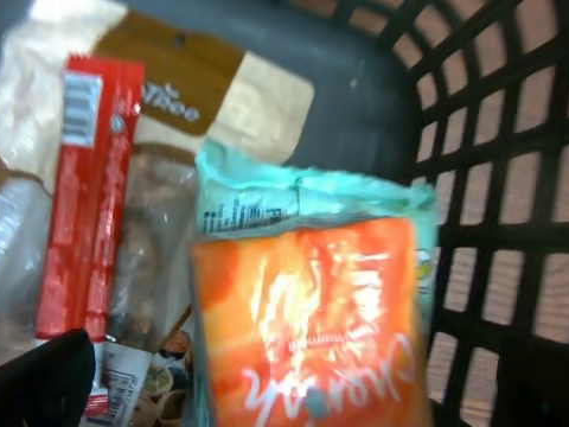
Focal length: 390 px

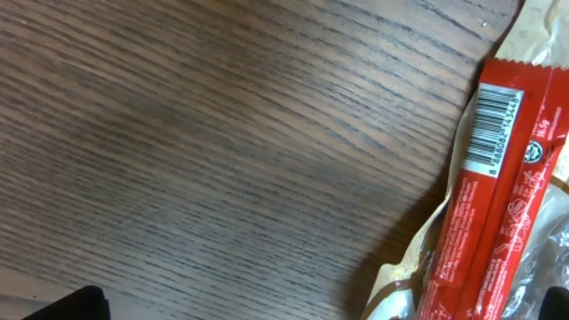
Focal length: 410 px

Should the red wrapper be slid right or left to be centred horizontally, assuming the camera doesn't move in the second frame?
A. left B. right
A. left
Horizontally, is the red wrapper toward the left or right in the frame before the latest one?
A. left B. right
A. left
